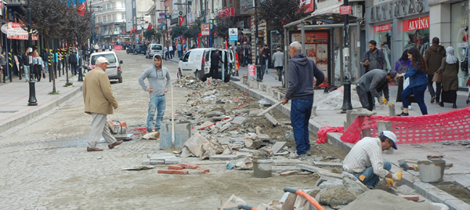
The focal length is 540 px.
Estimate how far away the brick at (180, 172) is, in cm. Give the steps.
Edge pixels: (173, 172), (188, 172)
True span ≈ 20.0 cm
Span in pixels = 188 − 173 = 15 px
Depth = focal length × true span ÷ span in pixels = 540 × 20.0 ÷ 15 = 720.0 cm
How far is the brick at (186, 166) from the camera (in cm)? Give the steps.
Edge pixels: (177, 164), (198, 166)
True span ≈ 29.6 cm
Span in pixels = √((198 − 177)² + (166 − 164)²) = 21 px
Depth = focal length × true span ÷ span in pixels = 540 × 29.6 ÷ 21 = 761.1 cm
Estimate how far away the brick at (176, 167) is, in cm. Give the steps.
Edge pixels: (168, 167), (183, 167)
True span ≈ 21.4 cm
Span in pixels = 183 − 168 = 15 px
Depth = focal length × true span ÷ span in pixels = 540 × 21.4 ÷ 15 = 770.4 cm
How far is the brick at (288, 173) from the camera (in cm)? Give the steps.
Edge pixels: (279, 174), (299, 171)
True span ≈ 27.1 cm
Span in pixels = √((299 − 279)² + (174 − 171)²) = 20 px
Depth = focal length × true span ÷ span in pixels = 540 × 27.1 ÷ 20 = 731.7 cm
